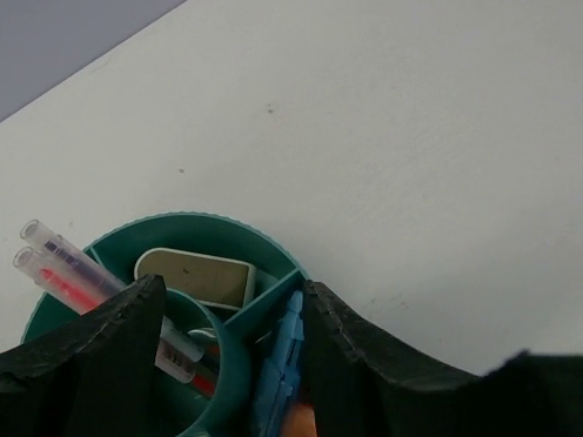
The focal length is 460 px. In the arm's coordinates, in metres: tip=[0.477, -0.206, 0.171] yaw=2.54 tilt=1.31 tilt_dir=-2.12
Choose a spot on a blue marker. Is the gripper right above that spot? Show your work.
Blue marker: at (279, 382)
Spot straight below the gripper: (266, 344)
Offset right in the image ≈ 0.006 m
Offset up in the image ≈ -0.019 m
Image right, in the arm's axes = (cos(yaw), sin(yaw)) = (cos(2.54), sin(2.54)) = (-0.824, 0.566)
Image up, in the arm's axes = (-sin(yaw), cos(yaw)) = (-0.566, -0.824)
Move = offset right · image right + offset up · image up = 0.006 · (-0.824, 0.566) + (-0.019) · (-0.566, -0.824) = (0.006, 0.019) m
New position = tip + move = (0.477, -0.206) + (0.006, 0.019) = (0.483, -0.187) m
Distance to move = √(0.006² + 0.019²) = 0.01992 m
Lined up (within 0.02 m)? 0.01992 < 0.02, so yes
